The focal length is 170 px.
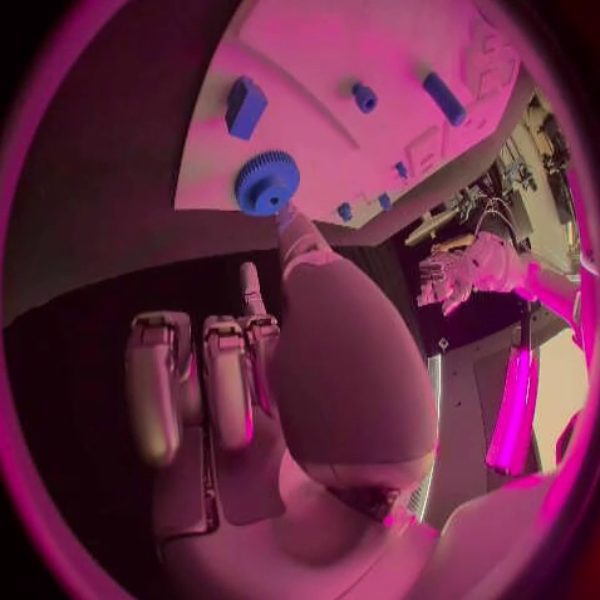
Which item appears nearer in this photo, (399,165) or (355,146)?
(355,146)

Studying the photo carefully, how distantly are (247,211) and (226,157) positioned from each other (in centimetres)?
4.7

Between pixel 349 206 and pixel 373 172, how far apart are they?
6.1cm

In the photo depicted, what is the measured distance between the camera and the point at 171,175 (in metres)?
0.09

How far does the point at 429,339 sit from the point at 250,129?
2861 millimetres

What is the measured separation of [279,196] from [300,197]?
0.06 m

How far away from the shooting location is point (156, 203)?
10.2 cm

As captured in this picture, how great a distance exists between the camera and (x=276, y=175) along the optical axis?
12.5 centimetres

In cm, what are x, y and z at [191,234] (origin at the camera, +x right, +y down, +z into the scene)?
(-11.9, -5.9, 15.8)

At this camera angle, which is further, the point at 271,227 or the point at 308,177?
the point at 271,227

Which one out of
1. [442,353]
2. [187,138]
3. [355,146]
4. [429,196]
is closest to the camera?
[187,138]

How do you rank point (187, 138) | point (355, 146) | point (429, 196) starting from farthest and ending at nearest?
point (429, 196)
point (355, 146)
point (187, 138)

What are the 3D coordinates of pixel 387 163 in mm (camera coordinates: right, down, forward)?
(120, -149, 186)

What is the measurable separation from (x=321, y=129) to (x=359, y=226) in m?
0.30

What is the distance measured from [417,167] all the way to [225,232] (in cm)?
29.7

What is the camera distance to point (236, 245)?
23.1 centimetres

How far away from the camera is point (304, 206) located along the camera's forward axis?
21.4cm

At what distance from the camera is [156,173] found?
0.08 meters

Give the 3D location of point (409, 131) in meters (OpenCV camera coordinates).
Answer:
(0.128, -0.155, 0.134)

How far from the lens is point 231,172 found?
11.6 cm

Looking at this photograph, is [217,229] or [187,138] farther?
[217,229]

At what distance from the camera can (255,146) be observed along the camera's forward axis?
4.11 inches

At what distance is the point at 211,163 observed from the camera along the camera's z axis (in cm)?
9.9
